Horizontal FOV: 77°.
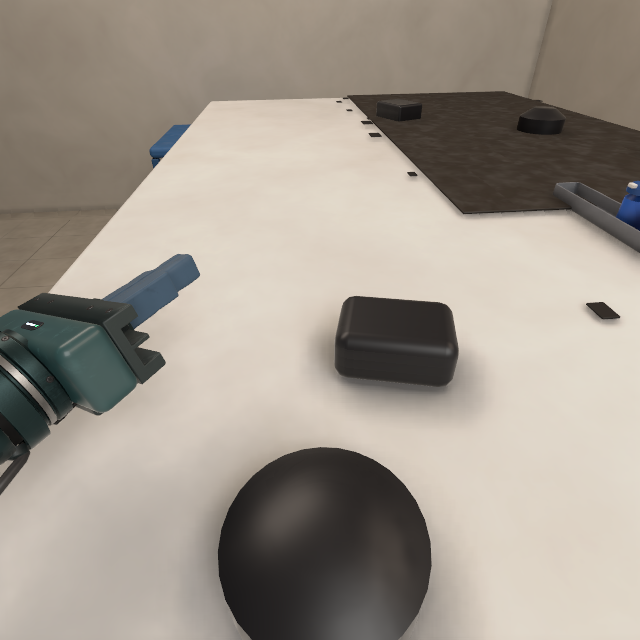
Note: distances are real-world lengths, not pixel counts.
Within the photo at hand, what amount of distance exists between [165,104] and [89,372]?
2.722 meters

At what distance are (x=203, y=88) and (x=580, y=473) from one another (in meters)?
2.740

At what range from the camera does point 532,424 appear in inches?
13.28

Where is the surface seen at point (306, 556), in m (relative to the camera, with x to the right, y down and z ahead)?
(-0.007, 0.120, 0.206)

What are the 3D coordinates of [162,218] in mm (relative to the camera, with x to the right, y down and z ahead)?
(-276, -178, 709)

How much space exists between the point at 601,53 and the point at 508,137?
144.3cm

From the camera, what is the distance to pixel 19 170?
8.510 ft

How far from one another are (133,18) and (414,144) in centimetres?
204.9

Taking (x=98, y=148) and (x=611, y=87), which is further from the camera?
(x=98, y=148)

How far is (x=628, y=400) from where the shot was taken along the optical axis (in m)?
0.357

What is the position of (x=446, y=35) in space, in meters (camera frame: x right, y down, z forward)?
(0.739, -1.663, 2.367)

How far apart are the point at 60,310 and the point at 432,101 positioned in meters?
1.788

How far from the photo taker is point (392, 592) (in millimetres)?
201

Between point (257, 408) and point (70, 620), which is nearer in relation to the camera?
point (70, 620)

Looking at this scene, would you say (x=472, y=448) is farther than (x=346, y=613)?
Yes

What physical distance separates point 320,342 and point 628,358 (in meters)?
0.307

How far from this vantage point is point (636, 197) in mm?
591

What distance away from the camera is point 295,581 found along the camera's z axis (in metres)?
0.199

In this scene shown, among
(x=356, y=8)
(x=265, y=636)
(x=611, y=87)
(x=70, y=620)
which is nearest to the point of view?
(x=265, y=636)

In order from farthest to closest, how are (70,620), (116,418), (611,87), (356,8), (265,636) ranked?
(356,8), (611,87), (116,418), (70,620), (265,636)

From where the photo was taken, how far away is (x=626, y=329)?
43.9 cm

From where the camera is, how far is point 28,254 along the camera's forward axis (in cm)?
224.5

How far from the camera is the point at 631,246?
59.0cm
